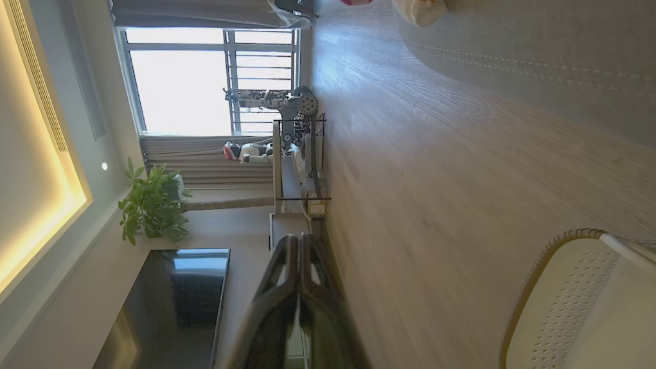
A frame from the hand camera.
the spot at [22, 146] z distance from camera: 255 centimetres
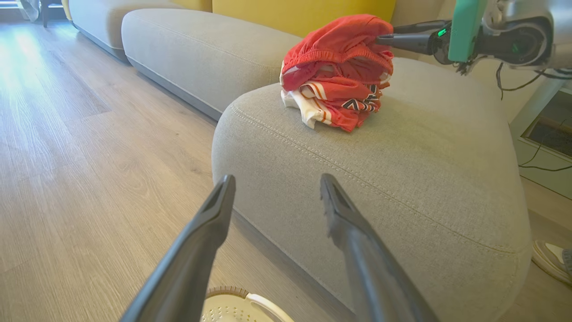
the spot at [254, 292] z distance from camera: 46 centimetres
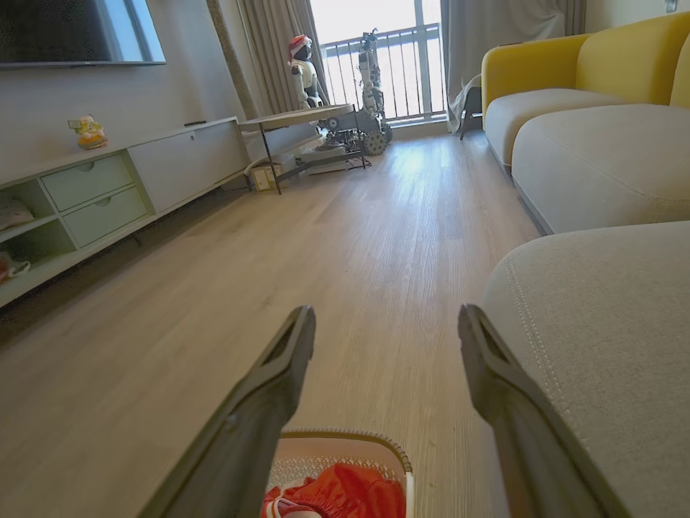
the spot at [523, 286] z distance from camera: 40 centimetres
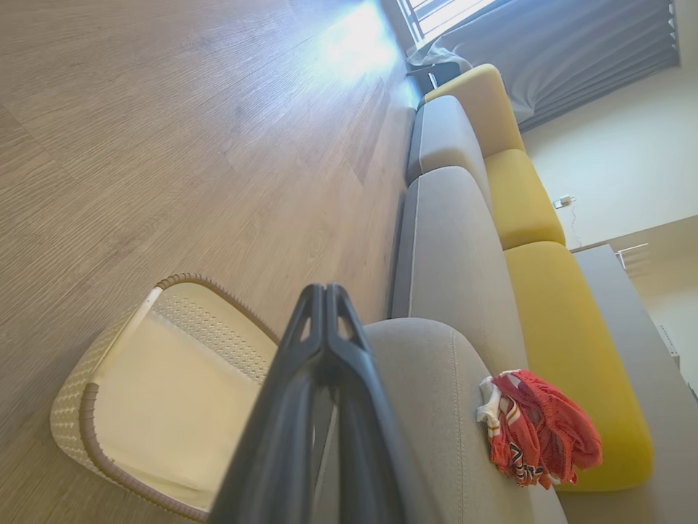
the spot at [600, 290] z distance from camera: 180 centimetres
